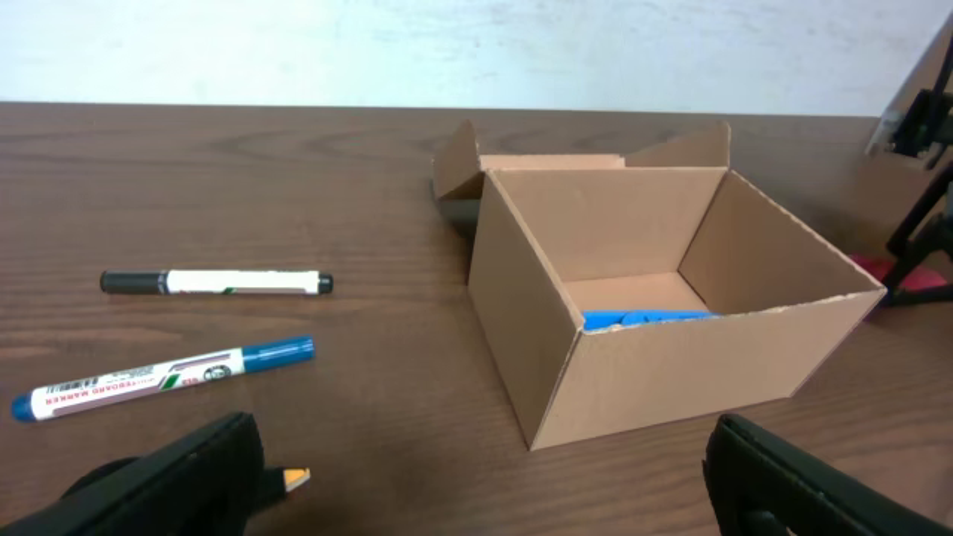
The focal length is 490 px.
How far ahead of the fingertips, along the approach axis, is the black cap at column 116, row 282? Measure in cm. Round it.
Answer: ~20 cm
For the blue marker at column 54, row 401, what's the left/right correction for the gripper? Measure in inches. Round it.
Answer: left 8 in
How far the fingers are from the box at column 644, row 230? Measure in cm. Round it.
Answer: ~31 cm
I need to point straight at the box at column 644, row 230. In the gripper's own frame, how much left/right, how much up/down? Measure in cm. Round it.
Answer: right 13 cm; down 6 cm
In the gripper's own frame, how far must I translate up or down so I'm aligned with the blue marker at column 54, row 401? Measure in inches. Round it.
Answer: down 4 in
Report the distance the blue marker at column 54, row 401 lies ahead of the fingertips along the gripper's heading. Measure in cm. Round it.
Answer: ~11 cm
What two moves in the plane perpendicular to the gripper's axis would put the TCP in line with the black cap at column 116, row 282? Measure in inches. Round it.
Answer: left 9 in; down 3 in
